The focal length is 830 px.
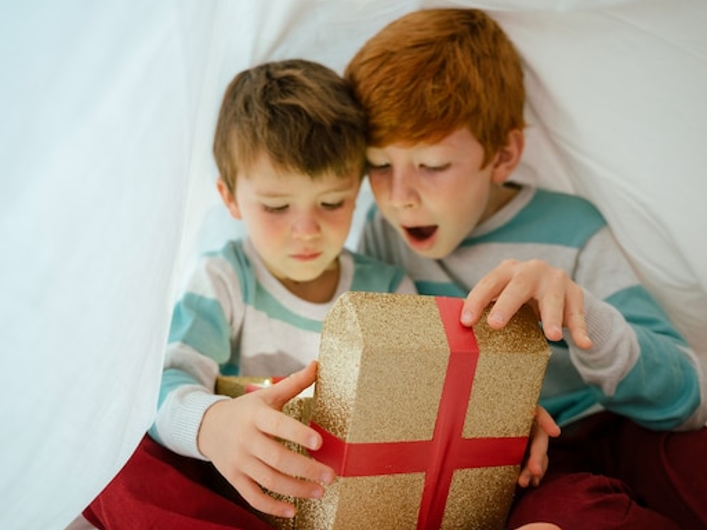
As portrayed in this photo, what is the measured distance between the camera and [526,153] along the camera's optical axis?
3.70 feet

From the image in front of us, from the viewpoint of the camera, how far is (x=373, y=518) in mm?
653

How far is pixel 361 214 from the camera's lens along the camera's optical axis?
1221 mm

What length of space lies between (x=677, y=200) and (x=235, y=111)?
52cm

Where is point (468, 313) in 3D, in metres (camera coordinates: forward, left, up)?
(0.65, -0.09, -0.04)

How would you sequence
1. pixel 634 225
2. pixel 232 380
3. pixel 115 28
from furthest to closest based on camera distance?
pixel 634 225, pixel 232 380, pixel 115 28

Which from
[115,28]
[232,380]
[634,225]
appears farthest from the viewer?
[634,225]

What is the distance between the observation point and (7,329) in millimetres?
567

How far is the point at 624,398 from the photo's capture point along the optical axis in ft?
2.74

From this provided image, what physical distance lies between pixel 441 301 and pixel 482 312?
4 centimetres

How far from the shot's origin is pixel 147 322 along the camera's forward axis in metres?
0.65

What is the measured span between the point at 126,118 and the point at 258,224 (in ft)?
1.16

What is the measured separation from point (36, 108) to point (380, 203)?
1.69 feet

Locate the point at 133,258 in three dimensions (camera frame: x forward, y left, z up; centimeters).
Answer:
(61, 16, 0)

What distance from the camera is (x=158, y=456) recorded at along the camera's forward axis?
784 mm

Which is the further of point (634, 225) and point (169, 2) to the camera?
point (634, 225)

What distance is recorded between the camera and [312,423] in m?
0.66

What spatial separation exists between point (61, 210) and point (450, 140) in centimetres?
51

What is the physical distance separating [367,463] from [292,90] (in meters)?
0.47

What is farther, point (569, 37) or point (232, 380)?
point (569, 37)

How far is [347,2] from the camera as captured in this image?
3.34 ft

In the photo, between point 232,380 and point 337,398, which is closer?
point 337,398

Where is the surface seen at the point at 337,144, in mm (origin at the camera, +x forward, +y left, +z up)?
(924, 18, 134)
